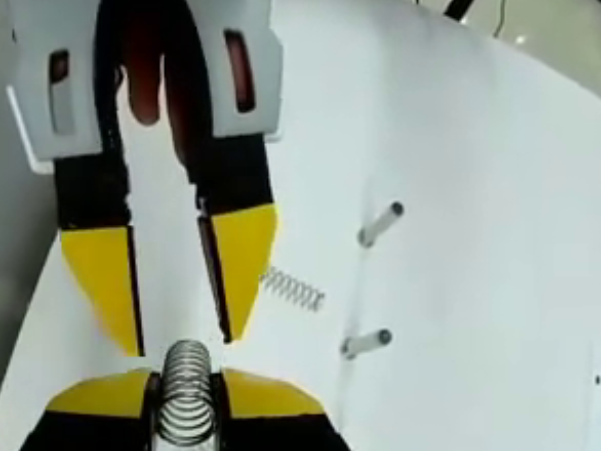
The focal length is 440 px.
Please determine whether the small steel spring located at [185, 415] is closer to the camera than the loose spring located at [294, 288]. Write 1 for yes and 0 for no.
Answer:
1
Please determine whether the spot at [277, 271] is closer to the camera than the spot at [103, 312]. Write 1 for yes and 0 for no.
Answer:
0
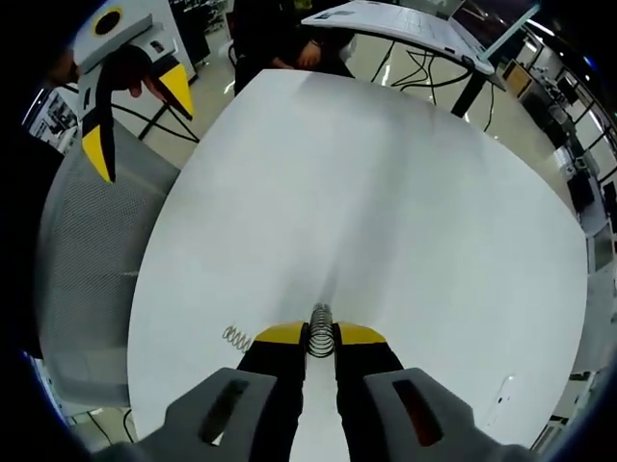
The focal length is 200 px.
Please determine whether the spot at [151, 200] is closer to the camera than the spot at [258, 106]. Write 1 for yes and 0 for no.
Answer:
1
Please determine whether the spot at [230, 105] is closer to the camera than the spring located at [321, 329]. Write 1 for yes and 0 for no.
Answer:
0
